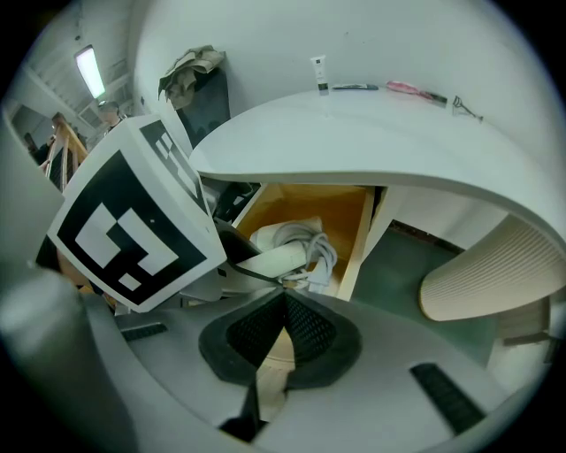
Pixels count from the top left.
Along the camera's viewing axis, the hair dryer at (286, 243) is 0.17 m out.
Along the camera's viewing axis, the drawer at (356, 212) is 0.25 m out.
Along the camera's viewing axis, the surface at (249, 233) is 0.26 m out.
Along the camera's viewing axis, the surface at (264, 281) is 0.13 m out.
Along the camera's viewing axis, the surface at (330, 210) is 0.29 m out.
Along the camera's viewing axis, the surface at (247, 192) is 0.71 m out.
